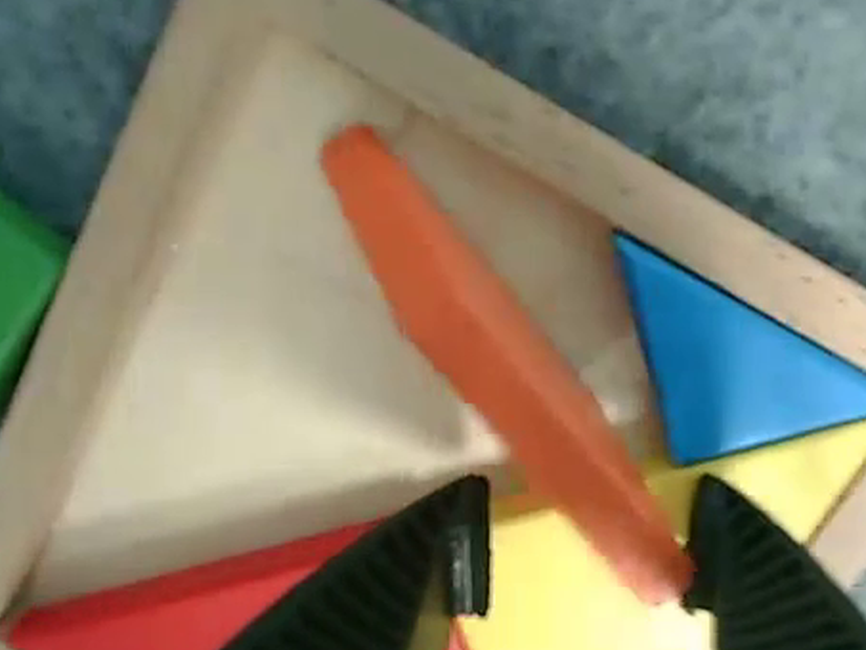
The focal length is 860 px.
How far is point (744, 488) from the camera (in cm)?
12.5
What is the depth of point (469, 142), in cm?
11.7
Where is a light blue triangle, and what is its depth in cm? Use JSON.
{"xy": [738, 373], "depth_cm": 12.0}
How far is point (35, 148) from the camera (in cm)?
12.2
